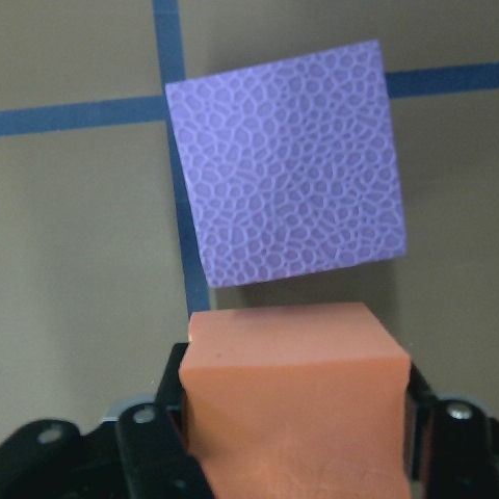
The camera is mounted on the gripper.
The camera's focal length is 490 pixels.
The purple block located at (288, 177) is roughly 5.9 cm across.
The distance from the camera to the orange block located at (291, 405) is 12.8 cm.
